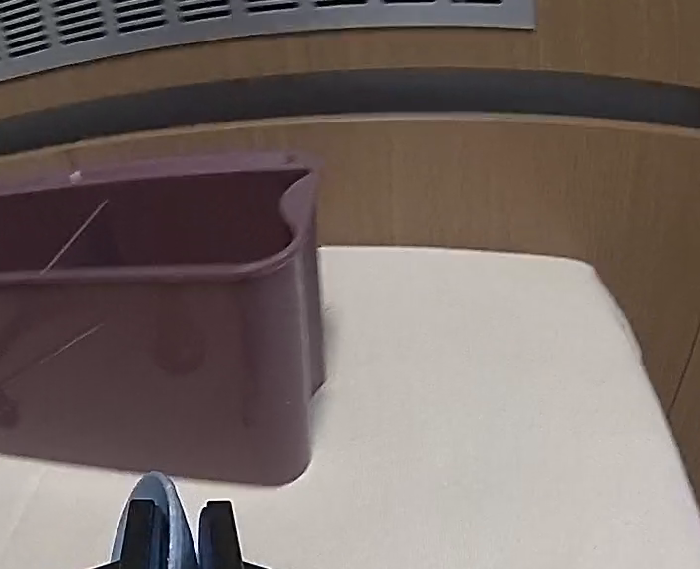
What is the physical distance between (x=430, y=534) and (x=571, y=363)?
5.02 inches

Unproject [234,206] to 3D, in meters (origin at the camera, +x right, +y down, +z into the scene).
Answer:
(-0.046, -0.032, 0.246)

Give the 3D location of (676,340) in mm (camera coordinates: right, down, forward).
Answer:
(251, 32, 411)

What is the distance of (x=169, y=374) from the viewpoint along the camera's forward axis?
7.92 inches

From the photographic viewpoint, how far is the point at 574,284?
1.166 feet

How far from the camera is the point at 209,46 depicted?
324 mm

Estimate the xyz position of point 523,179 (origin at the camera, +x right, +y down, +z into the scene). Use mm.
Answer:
(109, -65, 361)

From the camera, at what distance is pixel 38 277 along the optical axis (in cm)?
18.0

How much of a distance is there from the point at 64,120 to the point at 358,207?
0.195 meters

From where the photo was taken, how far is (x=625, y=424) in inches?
10.17

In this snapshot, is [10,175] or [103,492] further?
[10,175]

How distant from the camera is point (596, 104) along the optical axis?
0.343 metres

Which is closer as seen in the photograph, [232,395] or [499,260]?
[232,395]

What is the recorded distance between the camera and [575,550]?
20.5 centimetres

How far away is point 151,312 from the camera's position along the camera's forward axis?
0.186 m

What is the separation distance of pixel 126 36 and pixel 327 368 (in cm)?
21.9

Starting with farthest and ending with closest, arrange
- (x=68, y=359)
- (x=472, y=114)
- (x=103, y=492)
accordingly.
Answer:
(x=472, y=114) → (x=103, y=492) → (x=68, y=359)

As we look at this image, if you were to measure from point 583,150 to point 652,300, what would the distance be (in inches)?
4.81

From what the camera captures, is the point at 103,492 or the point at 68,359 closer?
the point at 68,359

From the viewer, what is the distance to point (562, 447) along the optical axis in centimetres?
24.9

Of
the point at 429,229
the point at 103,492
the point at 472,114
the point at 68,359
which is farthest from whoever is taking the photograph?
the point at 429,229

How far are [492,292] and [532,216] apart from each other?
0.063m

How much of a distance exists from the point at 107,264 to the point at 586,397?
0.229 m
